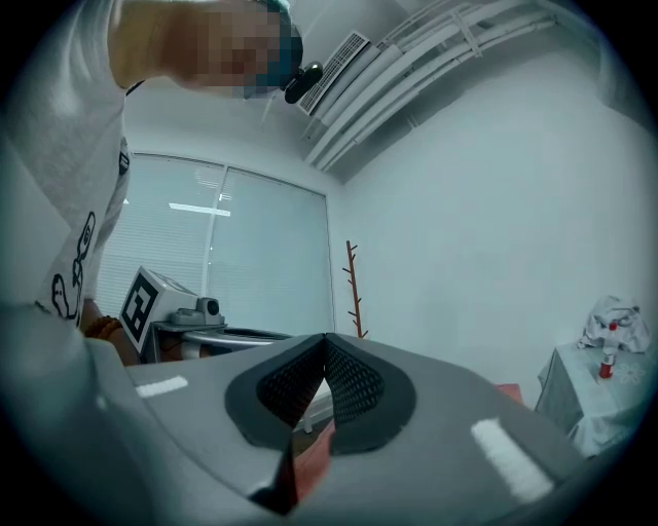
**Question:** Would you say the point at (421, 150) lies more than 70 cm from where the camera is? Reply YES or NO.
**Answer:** YES

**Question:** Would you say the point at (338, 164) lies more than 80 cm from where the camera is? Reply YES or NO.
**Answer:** YES

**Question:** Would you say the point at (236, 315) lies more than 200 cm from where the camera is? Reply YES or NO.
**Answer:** NO

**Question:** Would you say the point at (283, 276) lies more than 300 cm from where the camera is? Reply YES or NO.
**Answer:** NO

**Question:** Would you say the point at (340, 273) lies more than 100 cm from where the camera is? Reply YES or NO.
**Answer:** YES

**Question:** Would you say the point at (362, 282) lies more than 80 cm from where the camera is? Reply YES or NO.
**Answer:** YES

